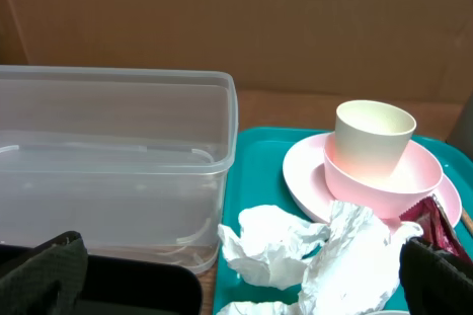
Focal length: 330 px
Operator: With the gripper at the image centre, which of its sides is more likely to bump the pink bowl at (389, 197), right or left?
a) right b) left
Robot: a
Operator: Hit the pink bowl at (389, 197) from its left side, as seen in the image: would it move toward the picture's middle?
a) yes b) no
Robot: b
